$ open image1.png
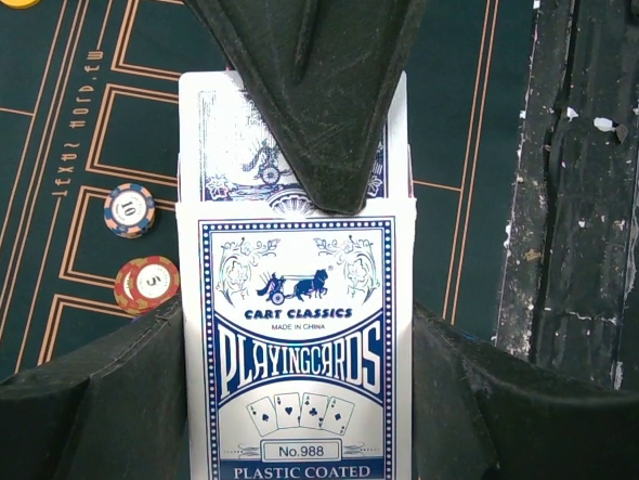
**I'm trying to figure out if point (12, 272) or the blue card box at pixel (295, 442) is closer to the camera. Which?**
The blue card box at pixel (295, 442).

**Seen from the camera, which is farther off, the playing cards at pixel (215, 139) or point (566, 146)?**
Point (566, 146).

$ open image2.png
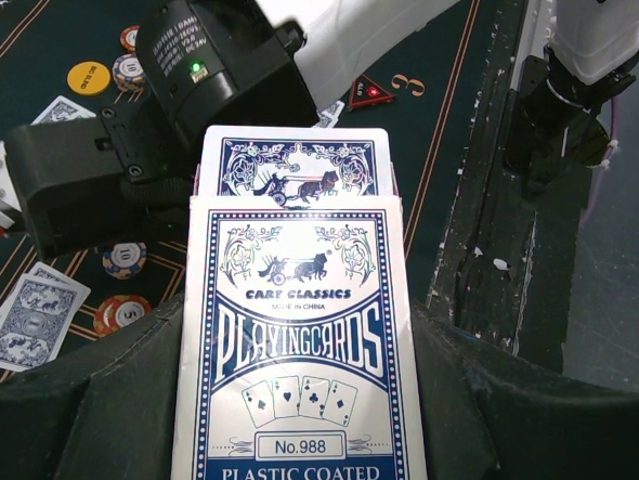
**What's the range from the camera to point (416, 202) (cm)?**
50.2 cm.

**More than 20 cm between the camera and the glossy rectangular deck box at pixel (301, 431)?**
No.

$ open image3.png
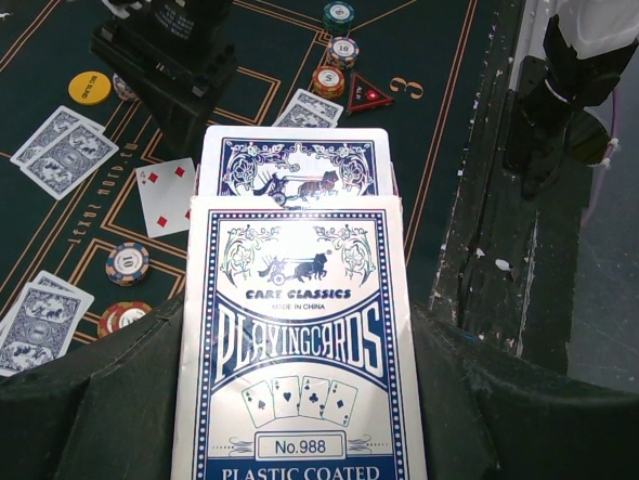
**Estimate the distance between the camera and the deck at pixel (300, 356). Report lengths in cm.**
11.3 cm.

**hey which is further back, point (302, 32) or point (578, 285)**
Point (302, 32).

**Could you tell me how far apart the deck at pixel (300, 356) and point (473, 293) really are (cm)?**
40.1 cm.

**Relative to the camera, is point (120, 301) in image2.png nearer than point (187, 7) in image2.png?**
No.

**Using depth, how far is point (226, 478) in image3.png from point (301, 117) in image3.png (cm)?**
50.2 cm.

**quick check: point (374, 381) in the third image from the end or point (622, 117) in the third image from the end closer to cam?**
Point (374, 381) in the third image from the end.

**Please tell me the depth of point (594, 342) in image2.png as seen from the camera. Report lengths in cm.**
47.3 cm.

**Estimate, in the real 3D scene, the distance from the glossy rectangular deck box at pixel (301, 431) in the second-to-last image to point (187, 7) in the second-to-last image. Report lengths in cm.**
18.2 cm.

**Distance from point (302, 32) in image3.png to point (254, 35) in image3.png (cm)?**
6.5 cm.

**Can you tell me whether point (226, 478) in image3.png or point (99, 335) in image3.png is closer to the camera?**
Point (226, 478) in image3.png.

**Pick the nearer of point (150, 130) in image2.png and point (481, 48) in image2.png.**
Point (150, 130) in image2.png.

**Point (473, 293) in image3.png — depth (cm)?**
47.3 cm.

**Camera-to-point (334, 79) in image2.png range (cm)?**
20.8 cm.

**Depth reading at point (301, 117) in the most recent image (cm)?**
52.6 cm.

